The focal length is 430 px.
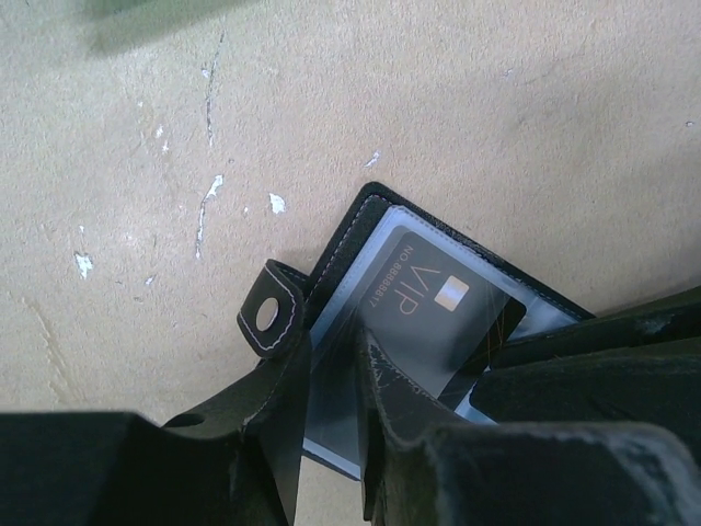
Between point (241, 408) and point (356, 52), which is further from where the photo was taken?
point (356, 52)

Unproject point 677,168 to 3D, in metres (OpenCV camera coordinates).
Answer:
(0.120, -0.037, 0.157)

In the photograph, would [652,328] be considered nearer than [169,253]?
Yes

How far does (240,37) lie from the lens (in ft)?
0.455

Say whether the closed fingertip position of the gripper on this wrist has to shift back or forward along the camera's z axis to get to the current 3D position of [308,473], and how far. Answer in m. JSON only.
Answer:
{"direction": "forward", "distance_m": 0.022}

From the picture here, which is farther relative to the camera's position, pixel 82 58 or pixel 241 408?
pixel 82 58

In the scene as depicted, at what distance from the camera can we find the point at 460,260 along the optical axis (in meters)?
0.152

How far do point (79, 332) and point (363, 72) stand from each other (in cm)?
13.6

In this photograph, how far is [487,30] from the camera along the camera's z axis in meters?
0.144

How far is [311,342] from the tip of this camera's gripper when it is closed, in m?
0.007

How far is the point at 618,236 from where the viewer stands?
0.161 metres

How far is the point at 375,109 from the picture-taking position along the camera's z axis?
0.479ft

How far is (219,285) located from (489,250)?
99mm

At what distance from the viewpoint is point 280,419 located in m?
0.082

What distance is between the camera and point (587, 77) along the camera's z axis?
14.9cm

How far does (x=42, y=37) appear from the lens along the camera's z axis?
13.5 cm

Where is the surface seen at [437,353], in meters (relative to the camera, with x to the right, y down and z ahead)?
(0.030, 0.032, 0.156)

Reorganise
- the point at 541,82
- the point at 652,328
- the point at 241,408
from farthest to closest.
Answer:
the point at 541,82
the point at 652,328
the point at 241,408

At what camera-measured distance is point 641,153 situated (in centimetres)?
15.5

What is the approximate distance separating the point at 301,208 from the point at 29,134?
0.305 ft

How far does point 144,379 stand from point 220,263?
0.175 ft

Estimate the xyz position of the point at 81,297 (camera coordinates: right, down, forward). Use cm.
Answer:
(-9.8, 1.1, 15.1)

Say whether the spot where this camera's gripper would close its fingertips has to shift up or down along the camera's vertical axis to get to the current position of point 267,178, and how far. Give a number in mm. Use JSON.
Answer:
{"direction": "up", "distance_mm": 56}

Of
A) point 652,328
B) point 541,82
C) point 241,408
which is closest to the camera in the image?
point 241,408

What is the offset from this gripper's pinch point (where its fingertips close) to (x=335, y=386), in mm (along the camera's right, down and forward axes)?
(1, 19, 6)

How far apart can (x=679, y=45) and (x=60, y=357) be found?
0.249m

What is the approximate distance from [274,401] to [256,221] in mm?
82
